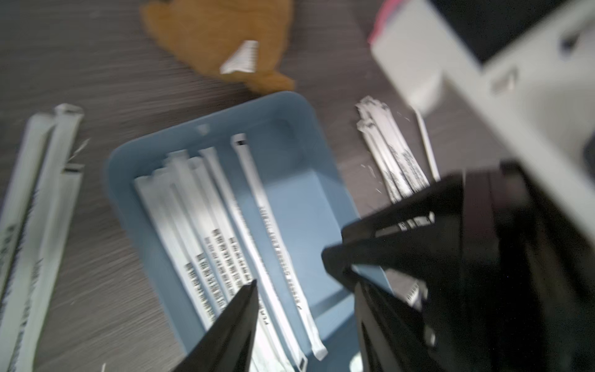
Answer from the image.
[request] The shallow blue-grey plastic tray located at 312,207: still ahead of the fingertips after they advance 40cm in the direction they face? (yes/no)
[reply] no
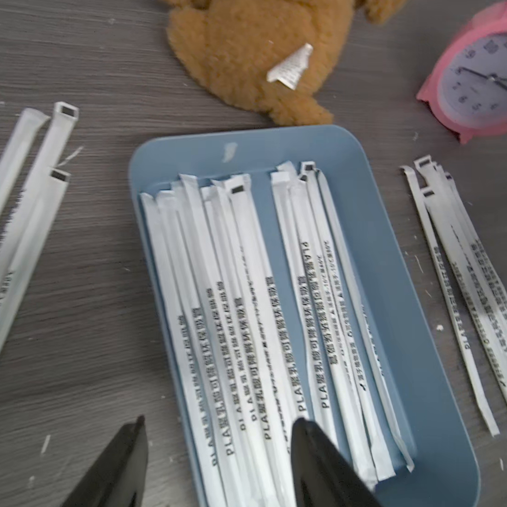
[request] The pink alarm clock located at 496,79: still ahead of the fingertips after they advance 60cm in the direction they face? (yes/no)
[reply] no
